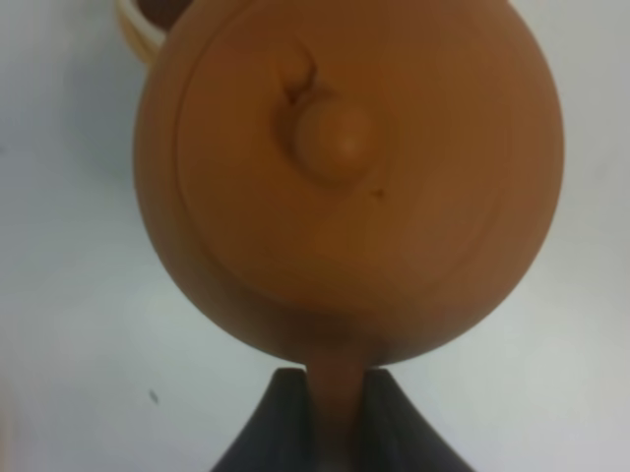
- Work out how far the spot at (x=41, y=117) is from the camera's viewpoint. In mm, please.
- 246 mm
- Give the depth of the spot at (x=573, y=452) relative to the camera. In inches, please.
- 11 in
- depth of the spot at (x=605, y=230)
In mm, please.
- 269 mm
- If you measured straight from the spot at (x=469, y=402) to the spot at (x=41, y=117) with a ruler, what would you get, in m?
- 0.22 m
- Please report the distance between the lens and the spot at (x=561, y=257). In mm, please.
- 270 mm
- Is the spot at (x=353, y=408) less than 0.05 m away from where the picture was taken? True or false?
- false
